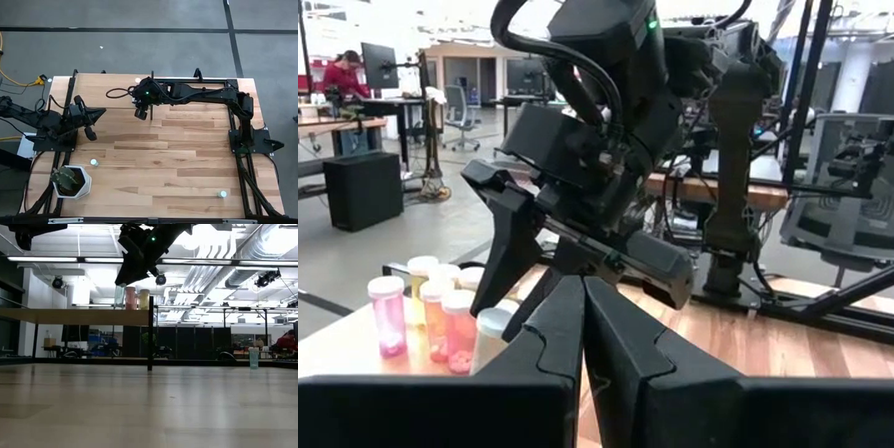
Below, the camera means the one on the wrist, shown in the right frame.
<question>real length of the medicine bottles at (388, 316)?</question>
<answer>2.7 in</answer>
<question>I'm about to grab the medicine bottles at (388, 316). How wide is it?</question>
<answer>0.9 in</answer>
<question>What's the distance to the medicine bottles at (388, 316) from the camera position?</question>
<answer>12.7 in</answer>
